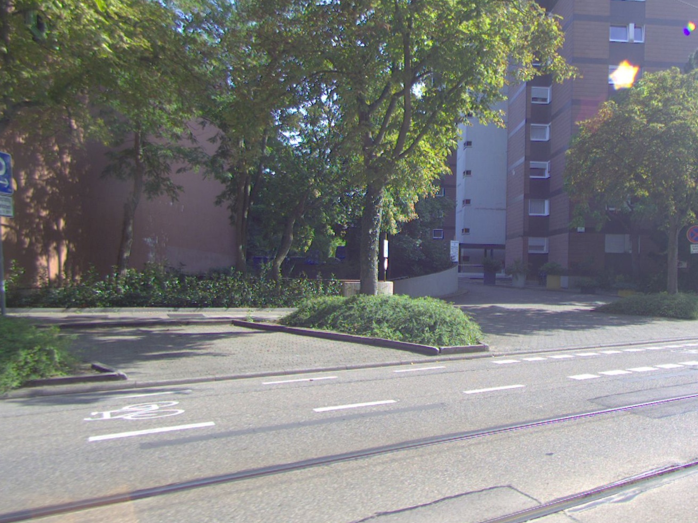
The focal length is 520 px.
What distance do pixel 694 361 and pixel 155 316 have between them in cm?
1126

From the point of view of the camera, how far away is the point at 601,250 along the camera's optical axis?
111 ft

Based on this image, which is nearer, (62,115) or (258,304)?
(62,115)

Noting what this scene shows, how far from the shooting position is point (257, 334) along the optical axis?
10.9m

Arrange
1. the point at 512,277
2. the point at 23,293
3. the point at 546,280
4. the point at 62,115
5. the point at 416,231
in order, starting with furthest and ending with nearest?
the point at 512,277
the point at 546,280
the point at 416,231
the point at 23,293
the point at 62,115

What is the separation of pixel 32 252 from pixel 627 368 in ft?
58.3

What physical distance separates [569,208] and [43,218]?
977 inches

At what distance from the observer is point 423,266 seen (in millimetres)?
30325

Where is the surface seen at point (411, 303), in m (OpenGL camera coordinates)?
(1.39, -0.89, -11.41)

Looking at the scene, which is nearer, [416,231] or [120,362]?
[120,362]

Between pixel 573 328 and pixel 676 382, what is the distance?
6.11m

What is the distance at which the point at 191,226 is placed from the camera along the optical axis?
3254 cm

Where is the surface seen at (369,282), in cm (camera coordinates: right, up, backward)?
(53, -51, -1290)

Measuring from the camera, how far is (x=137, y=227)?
83.5ft

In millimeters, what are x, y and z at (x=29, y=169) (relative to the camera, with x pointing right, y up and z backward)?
(-9934, 2779, -17818)

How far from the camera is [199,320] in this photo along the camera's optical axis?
13236 millimetres

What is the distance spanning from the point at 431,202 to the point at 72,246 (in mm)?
17129

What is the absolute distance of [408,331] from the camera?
10.5 m

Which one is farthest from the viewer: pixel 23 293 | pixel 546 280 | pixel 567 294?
pixel 546 280

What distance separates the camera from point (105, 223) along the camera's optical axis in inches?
889

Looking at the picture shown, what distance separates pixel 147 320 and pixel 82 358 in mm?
4924

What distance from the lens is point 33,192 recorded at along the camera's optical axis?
58.9 ft

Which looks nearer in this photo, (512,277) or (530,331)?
(530,331)
